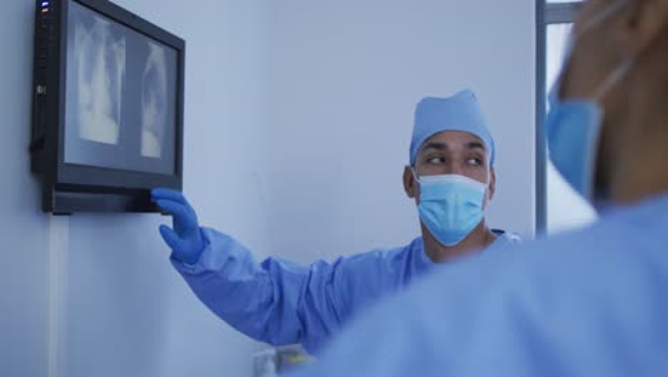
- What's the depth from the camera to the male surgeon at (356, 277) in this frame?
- 183 cm.
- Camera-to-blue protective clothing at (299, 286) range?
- 180 cm.
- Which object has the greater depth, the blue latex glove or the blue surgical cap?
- The blue surgical cap.
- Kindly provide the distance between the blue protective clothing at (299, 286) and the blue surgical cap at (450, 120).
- 44 cm.
